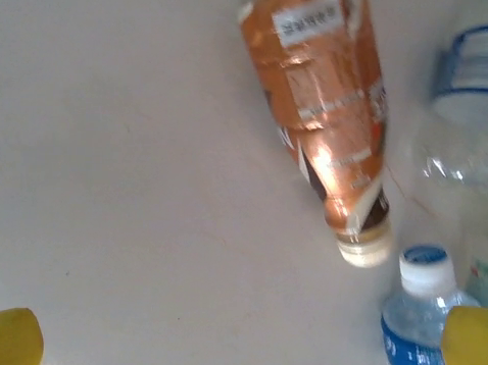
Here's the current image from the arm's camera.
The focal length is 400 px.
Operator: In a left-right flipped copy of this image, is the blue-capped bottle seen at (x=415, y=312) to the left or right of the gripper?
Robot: Left
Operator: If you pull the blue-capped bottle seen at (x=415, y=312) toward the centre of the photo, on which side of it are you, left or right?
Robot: Left
